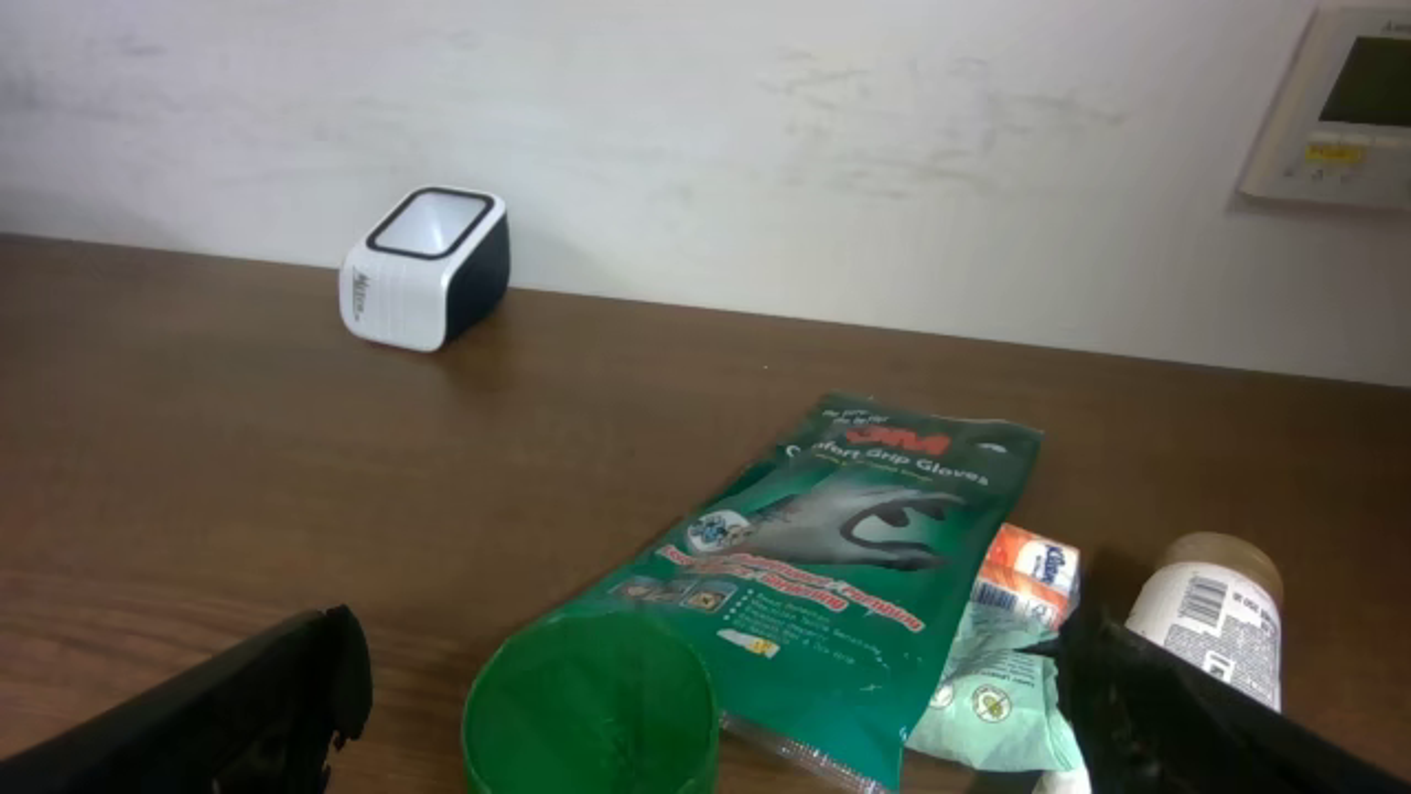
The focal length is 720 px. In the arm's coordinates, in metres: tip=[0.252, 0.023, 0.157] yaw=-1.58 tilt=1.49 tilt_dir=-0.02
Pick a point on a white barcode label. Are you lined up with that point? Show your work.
White barcode label: pixel (1202, 603)
Where the gripper would land if lowered straight down: below the image
Gap right in the image ≈ 0.209 m
Gap up in the image ≈ 0.144 m
Image right, in the arm's axes = (cos(yaw), sin(yaw)) = (cos(-1.58), sin(-1.58)) = (-0.009, -1.000)
Image up, in the arm's axes = (-sin(yaw), cos(yaw)) = (1.000, -0.009)
Move = gap right × image right + gap up × image up = 0.209 × (-0.009, -1.000) + 0.144 × (1.000, -0.009) = (0.142, -0.210) m
Target = tip + move = (0.252, 0.023) + (0.142, -0.210) = (0.394, -0.187) m
Distance to move = √(0.142² + (-0.210)²) = 0.254 m
Lined up (within 0.02 m)? 0.254 ≥ 0.02, so no
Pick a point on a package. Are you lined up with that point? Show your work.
Package: pixel (810, 576)
Where the gripper would land if lowered straight down: below the image
Gap right in the image ≈ 0.050 m
Gap up in the image ≈ 0.145 m
Image right, in the arm's axes = (cos(yaw), sin(yaw)) = (cos(-1.58), sin(-1.58)) = (-0.009, -1.000)
Image up, in the arm's axes = (-sin(yaw), cos(yaw)) = (1.000, -0.009)
Move = gap right × image right + gap up × image up = 0.050 × (-0.009, -1.000) + 0.145 × (1.000, -0.009) = (0.145, -0.051) m
Target = tip + move = (0.252, 0.023) + (0.145, -0.051) = (0.397, -0.028) m
Distance to move = √(0.145² + (-0.051)²) = 0.154 m
Lined up (within 0.02 m)? 0.154 ≥ 0.02, so no
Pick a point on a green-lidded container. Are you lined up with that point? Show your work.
Green-lidded container: pixel (589, 720)
Where the gripper would land if lowered straight down: below the image
Gap right in the image ≈ -0.023 m
Gap up in the image ≈ 0.054 m
Image right, in the arm's axes = (cos(yaw), sin(yaw)) = (cos(-1.58), sin(-1.58)) = (-0.009, -1.000)
Image up, in the arm's axes = (-sin(yaw), cos(yaw)) = (1.000, -0.009)
Move = gap right × image right + gap up × image up = -0.023 × (-0.009, -1.000) + 0.054 × (1.000, -0.009) = (0.054, 0.023) m
Target = tip + move = (0.252, 0.023) + (0.054, 0.023) = (0.306, 0.046) m
Distance to move = √(0.054² + 0.023²) = 0.059 m
Lined up (within 0.02 m)? 0.059 ≥ 0.02, so no
